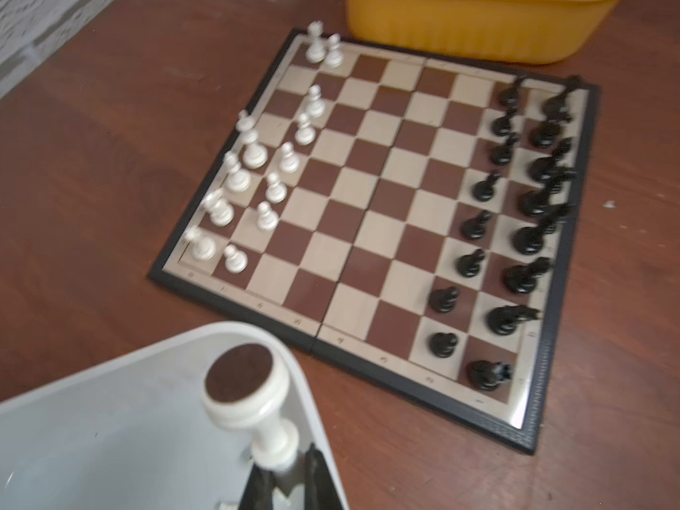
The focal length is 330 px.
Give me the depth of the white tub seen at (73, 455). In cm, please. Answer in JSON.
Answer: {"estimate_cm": 20.4}
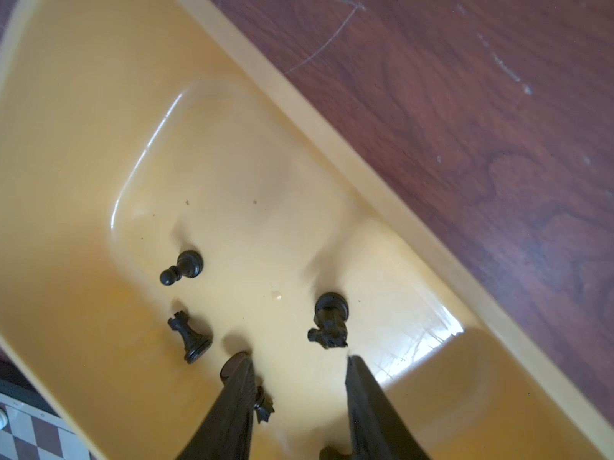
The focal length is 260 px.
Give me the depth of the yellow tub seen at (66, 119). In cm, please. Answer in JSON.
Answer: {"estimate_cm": 10.2}
